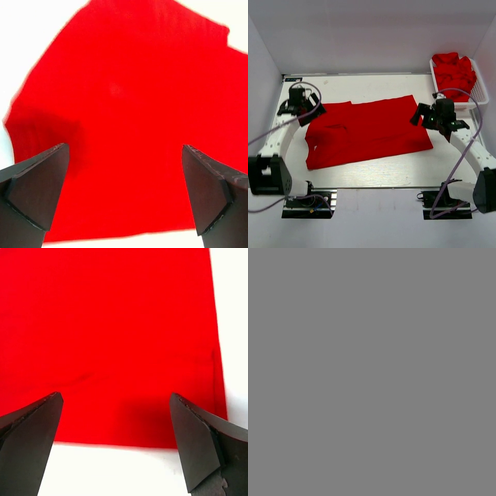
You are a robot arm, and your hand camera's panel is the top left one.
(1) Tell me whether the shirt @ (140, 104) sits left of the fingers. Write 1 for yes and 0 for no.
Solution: 0
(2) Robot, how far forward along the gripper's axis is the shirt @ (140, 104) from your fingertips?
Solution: About 112 mm along the axis.
